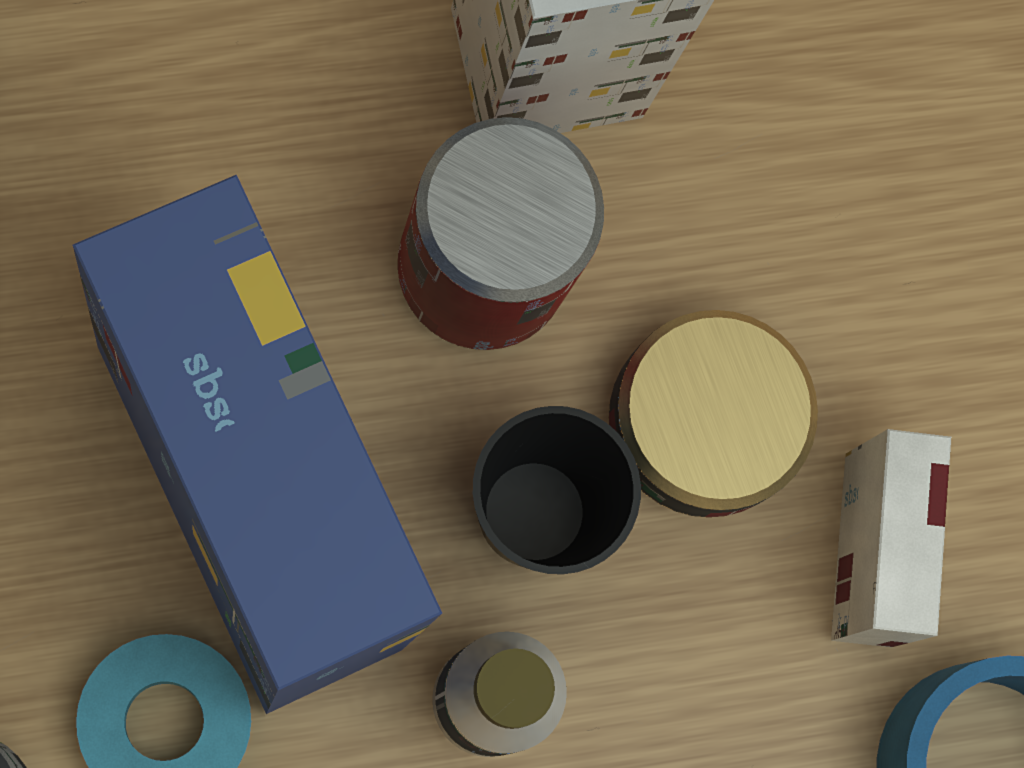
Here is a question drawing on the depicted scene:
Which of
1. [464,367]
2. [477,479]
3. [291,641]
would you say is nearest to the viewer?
[291,641]

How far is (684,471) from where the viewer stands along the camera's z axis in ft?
3.420

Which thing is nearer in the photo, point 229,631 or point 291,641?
point 291,641

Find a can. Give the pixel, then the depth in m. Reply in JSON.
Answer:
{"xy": [499, 232], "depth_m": 0.973}

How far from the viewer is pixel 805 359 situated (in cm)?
109.3

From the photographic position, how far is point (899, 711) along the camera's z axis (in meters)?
1.058

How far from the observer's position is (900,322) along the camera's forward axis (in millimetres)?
1101

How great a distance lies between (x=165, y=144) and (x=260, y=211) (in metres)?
0.050

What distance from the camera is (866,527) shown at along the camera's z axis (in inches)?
40.72

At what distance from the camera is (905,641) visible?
1043mm

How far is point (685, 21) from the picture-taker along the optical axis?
0.964 metres

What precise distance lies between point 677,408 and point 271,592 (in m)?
0.251

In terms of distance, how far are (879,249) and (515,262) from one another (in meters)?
0.209

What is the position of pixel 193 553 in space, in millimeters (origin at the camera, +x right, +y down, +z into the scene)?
(-131, 70, 1035)

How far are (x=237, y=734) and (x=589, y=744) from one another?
148 mm

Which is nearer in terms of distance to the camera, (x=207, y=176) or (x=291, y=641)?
(x=291, y=641)

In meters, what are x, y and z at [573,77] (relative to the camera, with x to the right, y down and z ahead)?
(0.025, -0.123, 1.010)

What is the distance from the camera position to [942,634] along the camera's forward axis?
107.9cm
